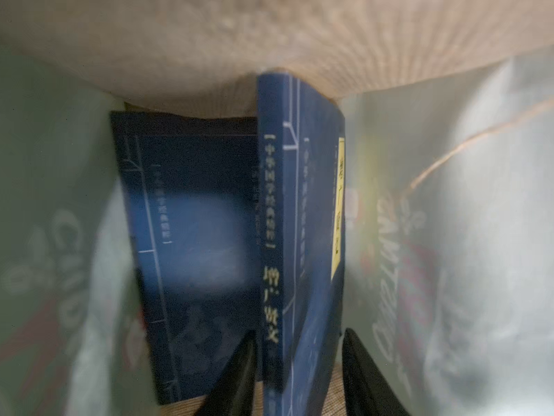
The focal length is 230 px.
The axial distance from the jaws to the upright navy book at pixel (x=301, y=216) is 0.6 cm.
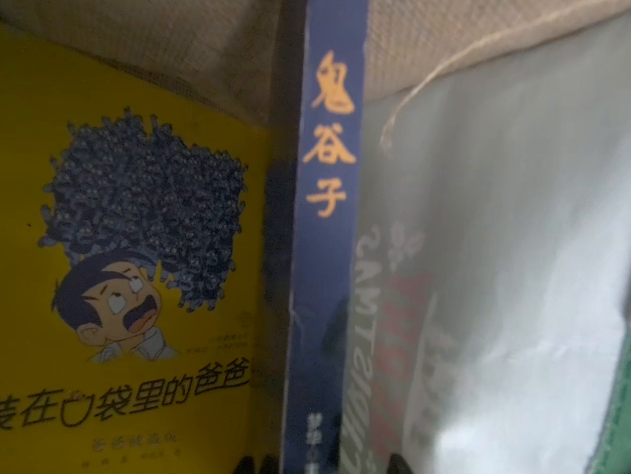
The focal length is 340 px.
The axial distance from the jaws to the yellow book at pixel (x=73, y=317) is 7.2 cm.
